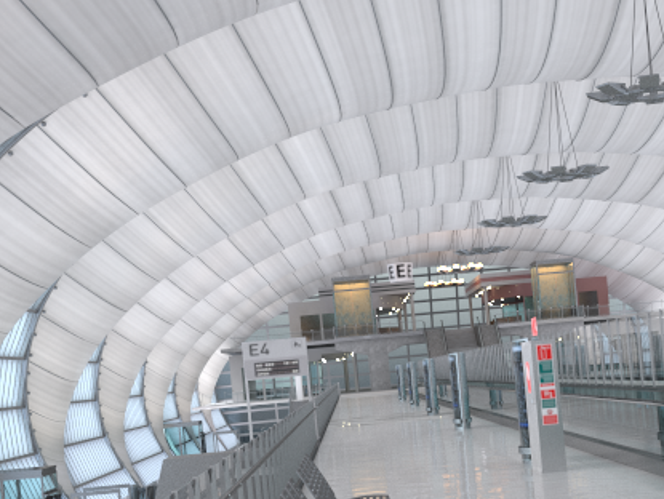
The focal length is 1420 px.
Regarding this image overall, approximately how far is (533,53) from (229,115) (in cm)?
1073

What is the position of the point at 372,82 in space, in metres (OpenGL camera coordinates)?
(1.41, 5.70, -49.37)

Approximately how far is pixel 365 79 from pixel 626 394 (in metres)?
25.3

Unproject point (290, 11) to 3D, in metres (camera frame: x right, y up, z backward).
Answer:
(-1.23, 7.30, -44.92)

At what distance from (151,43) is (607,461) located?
58.1 feet

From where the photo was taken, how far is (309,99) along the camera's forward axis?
4939cm

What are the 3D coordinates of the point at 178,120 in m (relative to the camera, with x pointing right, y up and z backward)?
(-4.95, 4.16, -47.50)

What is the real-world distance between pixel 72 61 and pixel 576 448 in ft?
49.8

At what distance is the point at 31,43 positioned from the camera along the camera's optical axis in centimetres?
3078

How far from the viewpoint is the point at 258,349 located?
114ft

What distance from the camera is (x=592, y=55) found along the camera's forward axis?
5020 centimetres

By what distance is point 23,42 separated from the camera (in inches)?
1205

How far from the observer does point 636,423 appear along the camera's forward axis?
18686 millimetres

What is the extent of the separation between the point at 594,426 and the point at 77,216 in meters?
30.2

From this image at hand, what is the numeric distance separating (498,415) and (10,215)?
62.3ft

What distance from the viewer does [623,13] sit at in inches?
1866

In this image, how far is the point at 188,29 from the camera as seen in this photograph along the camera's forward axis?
3409 centimetres

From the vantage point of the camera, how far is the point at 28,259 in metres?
49.2
